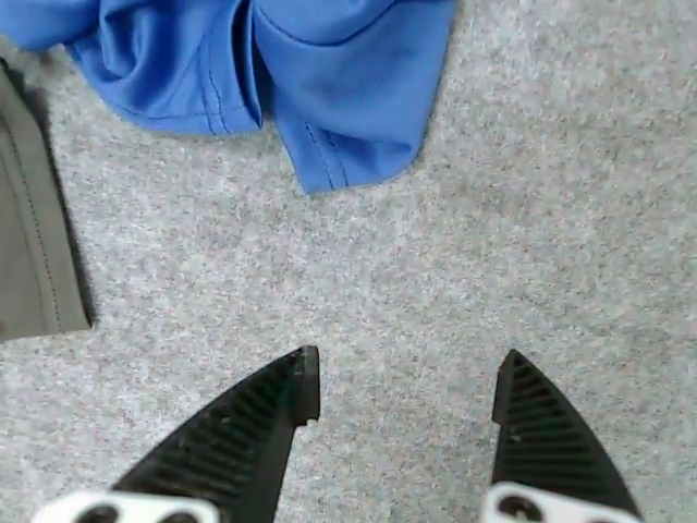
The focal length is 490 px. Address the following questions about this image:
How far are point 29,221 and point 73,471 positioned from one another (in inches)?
5.08

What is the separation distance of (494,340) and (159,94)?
0.166 meters

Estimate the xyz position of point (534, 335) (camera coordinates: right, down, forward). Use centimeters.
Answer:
(8.6, 3.3, 21.6)

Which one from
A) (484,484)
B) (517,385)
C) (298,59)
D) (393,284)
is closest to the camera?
(517,385)

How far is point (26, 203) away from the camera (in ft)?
0.633

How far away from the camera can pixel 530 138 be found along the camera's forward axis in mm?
186

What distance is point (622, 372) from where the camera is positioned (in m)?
0.223

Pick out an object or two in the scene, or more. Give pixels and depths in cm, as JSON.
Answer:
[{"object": "blue shirt", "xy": [328, 76], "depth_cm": 15.2}]

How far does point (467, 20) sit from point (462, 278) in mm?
97

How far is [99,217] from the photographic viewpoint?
0.198 metres

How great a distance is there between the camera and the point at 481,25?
0.564 ft

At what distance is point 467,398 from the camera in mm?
228

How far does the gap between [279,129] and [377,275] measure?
0.071 m

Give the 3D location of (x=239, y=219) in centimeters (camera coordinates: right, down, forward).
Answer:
(-3.9, -1.5, 19.8)

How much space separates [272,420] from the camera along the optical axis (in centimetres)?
9.8

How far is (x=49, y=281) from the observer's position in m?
0.204

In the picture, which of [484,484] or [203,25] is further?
[484,484]

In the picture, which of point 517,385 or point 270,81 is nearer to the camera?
point 517,385
